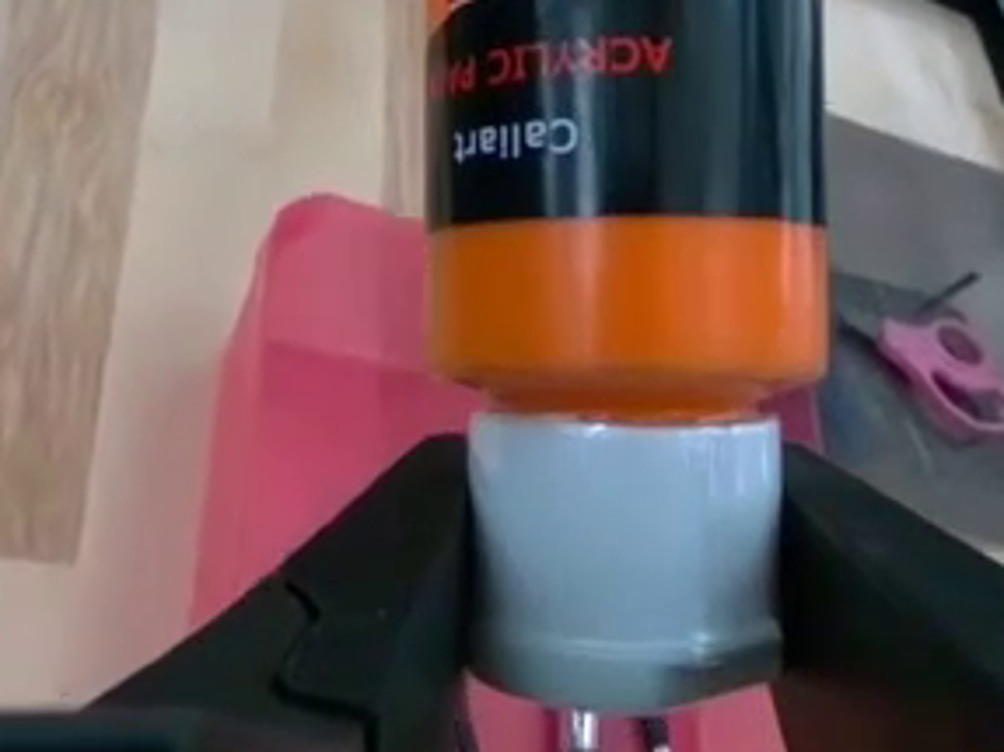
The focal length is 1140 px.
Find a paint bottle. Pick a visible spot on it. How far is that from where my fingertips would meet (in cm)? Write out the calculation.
Where the fingertips would meet: pixel (618, 486), depth ≈ 10.9 cm
Paint bottle: pixel (627, 106), depth ≈ 8.3 cm
Ahead = object depth − fingertip depth = 8.3 − 10.9 = -2.6 cm
Right of the fingertips ≈ -0.2 cm
Down from the fingertips ≈ -3.2 cm
Total distance = √(ahead² + right² + down²) = √((-2.6)² + (-0.2)² + (-3.2)²) = 4.1 cm
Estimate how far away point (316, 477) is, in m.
0.35
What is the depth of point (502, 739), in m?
0.33
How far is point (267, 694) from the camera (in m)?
0.06
